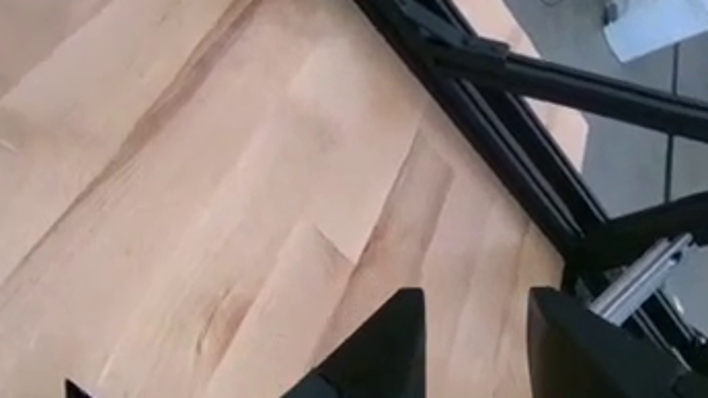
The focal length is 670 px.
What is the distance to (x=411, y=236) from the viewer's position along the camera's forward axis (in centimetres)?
42.8

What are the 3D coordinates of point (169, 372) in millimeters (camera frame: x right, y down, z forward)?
(-78, 74, 290)

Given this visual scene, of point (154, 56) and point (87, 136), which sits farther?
point (154, 56)

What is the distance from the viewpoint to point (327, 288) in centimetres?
36.6

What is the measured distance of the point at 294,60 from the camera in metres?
0.399

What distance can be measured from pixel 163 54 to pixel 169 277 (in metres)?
0.111

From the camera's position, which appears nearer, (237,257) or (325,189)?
(237,257)

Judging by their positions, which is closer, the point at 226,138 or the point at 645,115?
the point at 226,138

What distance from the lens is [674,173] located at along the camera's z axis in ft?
10.769

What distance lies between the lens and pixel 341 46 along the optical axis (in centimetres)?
43.4

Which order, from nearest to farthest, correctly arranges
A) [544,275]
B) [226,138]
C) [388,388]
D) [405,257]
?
1. [388,388]
2. [226,138]
3. [405,257]
4. [544,275]

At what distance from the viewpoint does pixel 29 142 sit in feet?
0.916

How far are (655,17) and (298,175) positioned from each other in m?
3.193

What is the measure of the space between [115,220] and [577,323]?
0.246 m

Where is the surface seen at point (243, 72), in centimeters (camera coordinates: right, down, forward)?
(-5.9, -6.8, 36.8)

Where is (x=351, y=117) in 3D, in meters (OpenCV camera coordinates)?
(0.000, -0.051, 0.420)

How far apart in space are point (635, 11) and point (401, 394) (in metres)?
3.488

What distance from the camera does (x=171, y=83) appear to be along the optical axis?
1.097 feet

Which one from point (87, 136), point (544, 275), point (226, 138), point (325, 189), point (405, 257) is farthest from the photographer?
point (544, 275)

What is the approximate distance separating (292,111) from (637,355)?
326mm

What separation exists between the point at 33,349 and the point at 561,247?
1.386 feet

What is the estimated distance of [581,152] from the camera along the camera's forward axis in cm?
63.6

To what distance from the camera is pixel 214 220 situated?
1.077 ft
